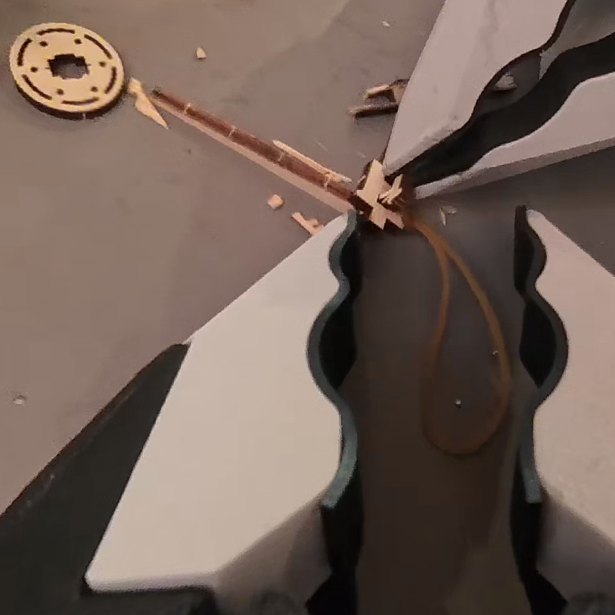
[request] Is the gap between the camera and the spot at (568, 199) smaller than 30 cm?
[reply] yes
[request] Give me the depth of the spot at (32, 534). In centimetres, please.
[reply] 7.6 cm
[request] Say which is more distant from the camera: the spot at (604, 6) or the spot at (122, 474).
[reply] the spot at (604, 6)
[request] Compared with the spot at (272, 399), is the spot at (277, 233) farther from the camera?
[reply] yes
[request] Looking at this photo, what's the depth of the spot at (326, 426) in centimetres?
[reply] 8.1 cm
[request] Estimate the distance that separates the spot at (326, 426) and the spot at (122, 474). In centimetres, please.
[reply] 2.4 cm
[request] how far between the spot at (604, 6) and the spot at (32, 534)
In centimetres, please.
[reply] 15.9 cm
